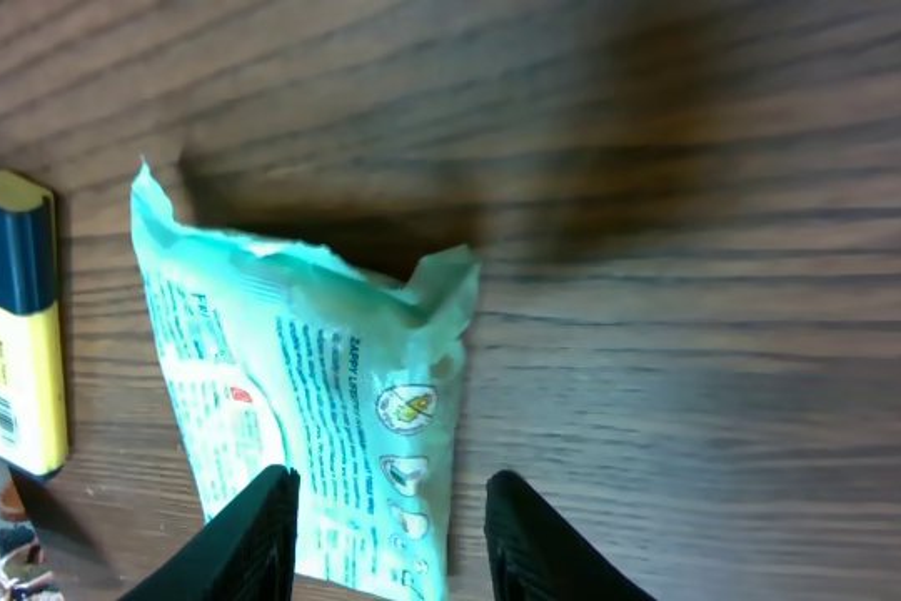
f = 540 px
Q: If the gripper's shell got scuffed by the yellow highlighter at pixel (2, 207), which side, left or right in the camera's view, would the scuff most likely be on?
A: Left.
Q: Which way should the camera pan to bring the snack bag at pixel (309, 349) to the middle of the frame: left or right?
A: Left.
